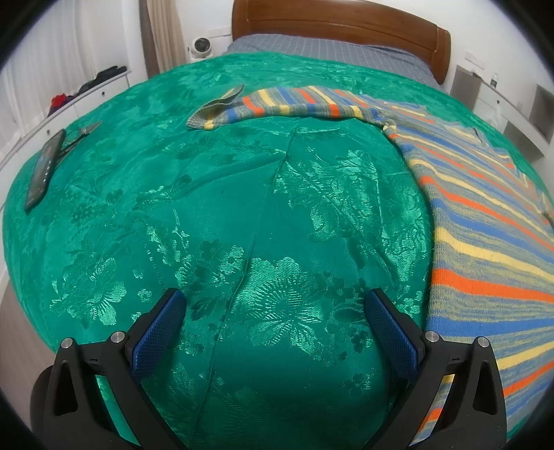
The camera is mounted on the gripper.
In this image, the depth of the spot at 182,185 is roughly fourteen centimetres.
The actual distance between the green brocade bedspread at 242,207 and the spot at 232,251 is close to three centimetres.
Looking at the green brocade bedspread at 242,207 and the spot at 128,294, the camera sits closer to the spot at 128,294.
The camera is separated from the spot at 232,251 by eleven centimetres.
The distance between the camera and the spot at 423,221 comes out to twelve centimetres.
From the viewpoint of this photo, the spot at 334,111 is twenty-one centimetres away.
